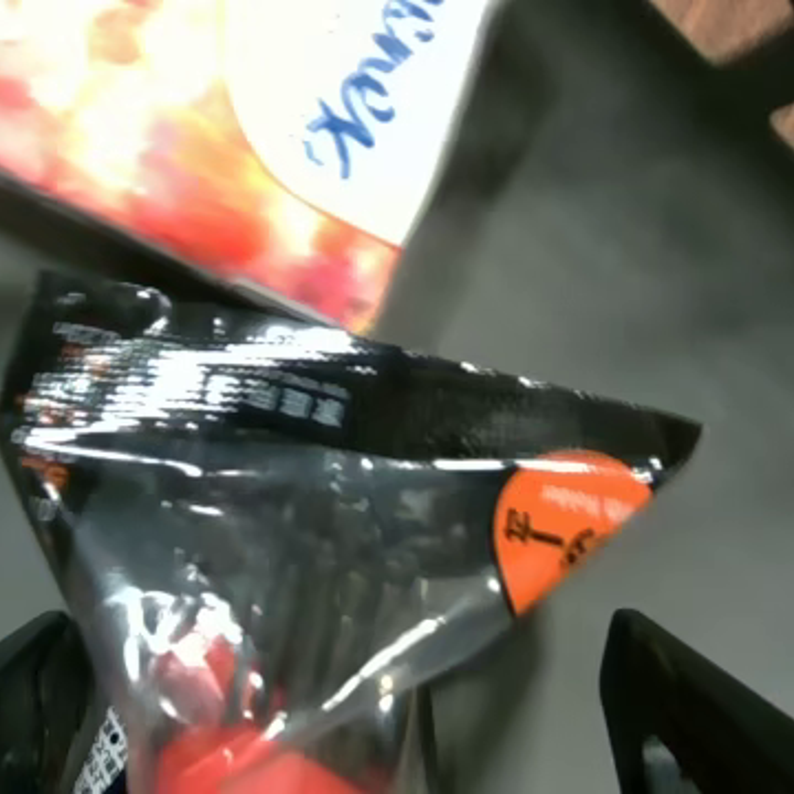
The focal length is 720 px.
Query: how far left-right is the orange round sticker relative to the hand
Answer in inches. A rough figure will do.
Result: Right 1 inch.
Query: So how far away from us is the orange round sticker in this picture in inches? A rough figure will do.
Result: About 3 inches.
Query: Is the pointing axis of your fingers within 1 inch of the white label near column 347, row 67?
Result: No.
